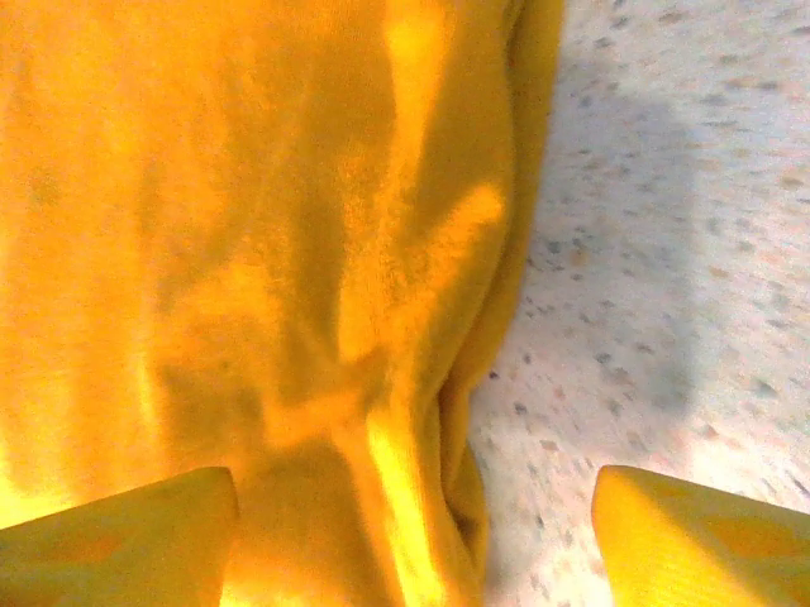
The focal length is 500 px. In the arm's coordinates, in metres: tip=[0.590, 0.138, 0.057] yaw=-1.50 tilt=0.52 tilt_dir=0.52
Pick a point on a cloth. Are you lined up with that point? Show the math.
Cloth: pixel (268, 201)
Where the gripper would land: (425, 476)
Gap right in the picture ~ -0.038 m
Gap up in the picture ~ 0.061 m
Picture right, in the arm's axes = (cos(yaw), sin(yaw)) = (cos(-1.50), sin(-1.50)) = (0.071, -0.997)
Picture up, in the arm's axes = (-sin(yaw), cos(yaw)) = (0.997, 0.071)
Move = gap right * picture right + gap up * picture up = -0.038 * (0.071, -0.997) + 0.061 * (0.997, 0.071) = (0.058, 0.042) m
Target = tip + move = (0.590, 0.138) + (0.058, 0.042) = (0.648, 0.180) m
Length of the move = sqrt(0.058**2 + 0.042**2) = 0.072 m
Lined up (within 0.02 m)? 0.072 >= 0.02, so no
